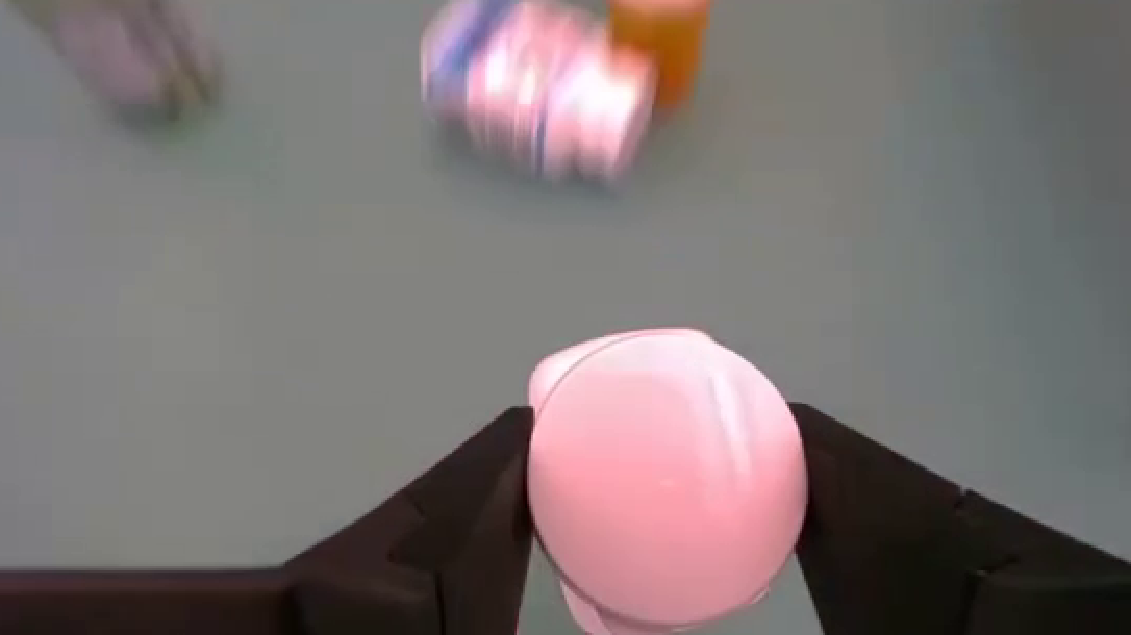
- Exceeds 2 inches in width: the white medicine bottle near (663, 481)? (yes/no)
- No
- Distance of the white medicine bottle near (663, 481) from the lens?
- 8.8 centimetres
